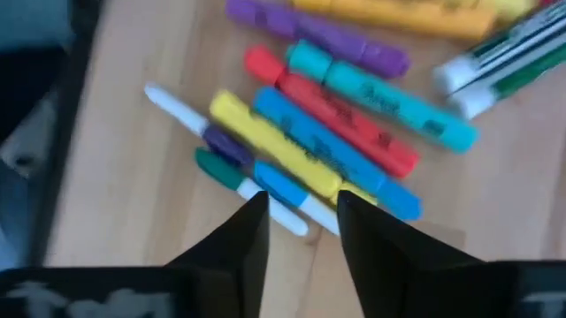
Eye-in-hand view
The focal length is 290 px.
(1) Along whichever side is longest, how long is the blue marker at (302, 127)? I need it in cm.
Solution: 12.1 cm
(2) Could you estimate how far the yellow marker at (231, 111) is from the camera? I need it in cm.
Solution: 18.2 cm
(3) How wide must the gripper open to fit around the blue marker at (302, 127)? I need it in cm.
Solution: 1.6 cm
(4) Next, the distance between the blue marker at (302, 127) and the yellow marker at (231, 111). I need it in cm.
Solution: 4.6 cm
